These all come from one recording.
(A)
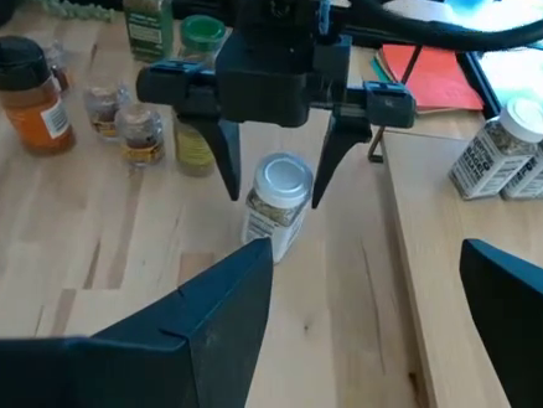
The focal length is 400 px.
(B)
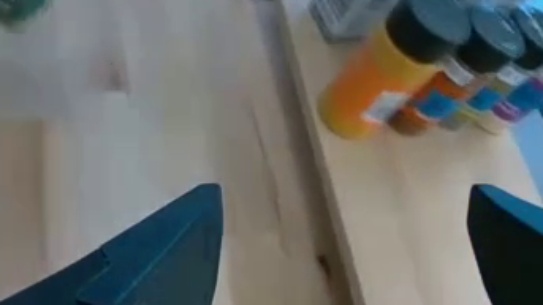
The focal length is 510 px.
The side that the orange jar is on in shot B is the right.
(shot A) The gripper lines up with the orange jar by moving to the left.
